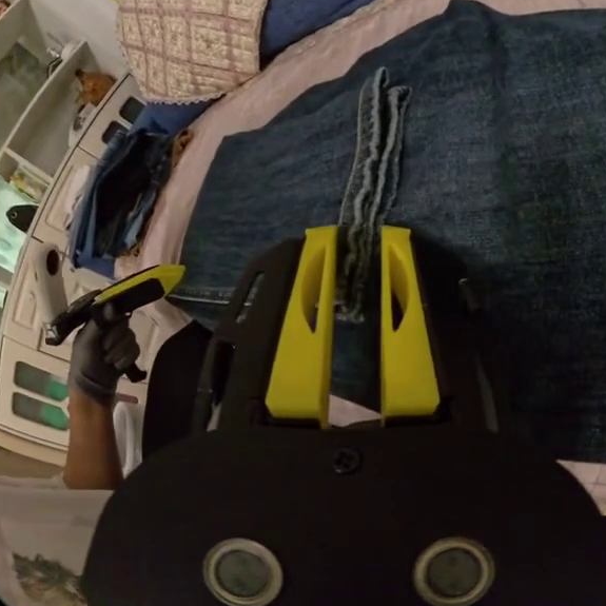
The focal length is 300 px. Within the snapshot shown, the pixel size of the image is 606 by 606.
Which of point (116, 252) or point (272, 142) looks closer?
point (272, 142)

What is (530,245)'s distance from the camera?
161mm

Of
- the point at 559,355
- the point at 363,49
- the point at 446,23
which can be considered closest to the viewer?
the point at 559,355

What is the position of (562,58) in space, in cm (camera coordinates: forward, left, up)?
(13.7, -23.6, 21.6)

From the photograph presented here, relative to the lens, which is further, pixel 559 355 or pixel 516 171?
pixel 516 171

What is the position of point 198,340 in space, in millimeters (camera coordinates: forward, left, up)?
(468, 165, -64)

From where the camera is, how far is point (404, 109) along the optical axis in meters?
0.27

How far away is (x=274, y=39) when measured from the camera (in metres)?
0.70

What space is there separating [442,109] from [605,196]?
0.621 feet

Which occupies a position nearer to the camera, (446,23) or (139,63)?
(446,23)

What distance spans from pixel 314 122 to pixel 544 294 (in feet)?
1.29

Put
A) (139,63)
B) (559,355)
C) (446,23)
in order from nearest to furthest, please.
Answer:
(559,355), (446,23), (139,63)

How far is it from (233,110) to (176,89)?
0.52 meters

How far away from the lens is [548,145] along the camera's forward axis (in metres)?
0.15

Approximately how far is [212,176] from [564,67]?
66.8 cm

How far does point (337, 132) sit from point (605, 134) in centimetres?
31.1

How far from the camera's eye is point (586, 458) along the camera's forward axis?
0.12 metres

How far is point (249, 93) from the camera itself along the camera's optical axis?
0.78 meters

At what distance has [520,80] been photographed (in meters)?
0.17

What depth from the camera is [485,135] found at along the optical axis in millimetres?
197

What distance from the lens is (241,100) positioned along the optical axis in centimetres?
80.0

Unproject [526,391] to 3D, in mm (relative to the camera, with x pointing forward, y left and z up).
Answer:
(150, -133, -64)

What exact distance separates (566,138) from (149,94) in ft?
5.70
